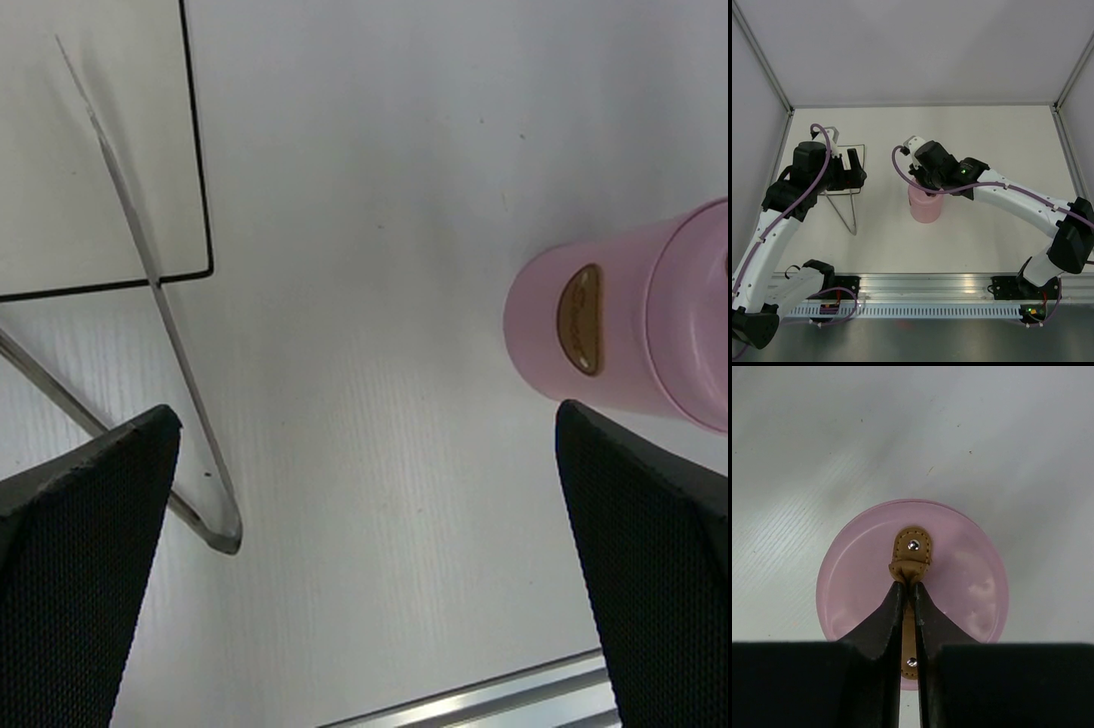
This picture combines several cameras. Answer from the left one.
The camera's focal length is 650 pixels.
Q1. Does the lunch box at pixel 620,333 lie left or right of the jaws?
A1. Right.

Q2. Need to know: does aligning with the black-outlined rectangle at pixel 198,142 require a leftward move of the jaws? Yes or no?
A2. Yes.

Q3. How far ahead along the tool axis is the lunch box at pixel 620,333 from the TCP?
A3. 11.2 cm.

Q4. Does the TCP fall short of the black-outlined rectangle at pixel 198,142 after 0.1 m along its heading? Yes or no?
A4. Yes.

